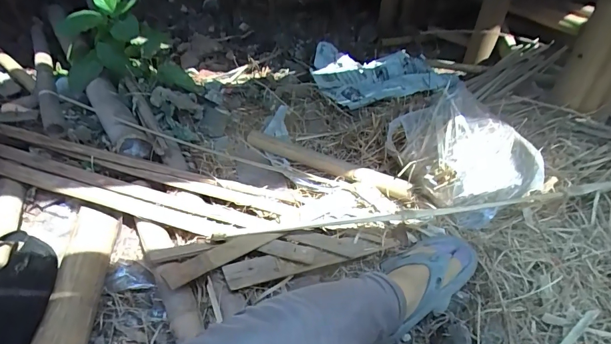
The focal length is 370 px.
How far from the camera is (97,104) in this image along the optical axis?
939 millimetres

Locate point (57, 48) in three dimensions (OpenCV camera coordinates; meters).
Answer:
(-0.793, -0.396, 1.190)

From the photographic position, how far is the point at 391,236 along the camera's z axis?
31.71 inches

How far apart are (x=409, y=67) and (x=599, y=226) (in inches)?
29.52

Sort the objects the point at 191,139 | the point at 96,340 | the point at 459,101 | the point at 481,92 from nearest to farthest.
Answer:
the point at 96,340
the point at 459,101
the point at 191,139
the point at 481,92

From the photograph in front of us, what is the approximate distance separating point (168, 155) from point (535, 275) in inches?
32.24

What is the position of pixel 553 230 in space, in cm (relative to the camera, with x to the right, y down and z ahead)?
(52.7, 12.4, 78.9)

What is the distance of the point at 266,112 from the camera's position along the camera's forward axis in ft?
3.74

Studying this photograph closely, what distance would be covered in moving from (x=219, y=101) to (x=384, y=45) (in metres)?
0.84

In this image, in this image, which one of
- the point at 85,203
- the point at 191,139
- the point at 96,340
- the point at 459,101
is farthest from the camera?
the point at 191,139

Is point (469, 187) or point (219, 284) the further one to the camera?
point (469, 187)

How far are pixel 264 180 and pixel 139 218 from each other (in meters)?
0.29

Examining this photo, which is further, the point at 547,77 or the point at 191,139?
the point at 547,77

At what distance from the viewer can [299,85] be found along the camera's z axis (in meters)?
1.27

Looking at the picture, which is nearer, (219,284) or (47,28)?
(219,284)

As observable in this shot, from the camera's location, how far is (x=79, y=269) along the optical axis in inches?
23.92

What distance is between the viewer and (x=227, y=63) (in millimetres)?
1356

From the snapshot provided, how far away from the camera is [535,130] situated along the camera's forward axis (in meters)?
1.01

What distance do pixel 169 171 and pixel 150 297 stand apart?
0.866 feet

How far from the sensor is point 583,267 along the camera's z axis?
74.0cm

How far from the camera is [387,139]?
90.9cm

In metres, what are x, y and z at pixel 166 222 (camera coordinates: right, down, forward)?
(-0.269, 0.097, 0.720)

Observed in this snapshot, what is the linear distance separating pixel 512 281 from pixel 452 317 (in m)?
0.14
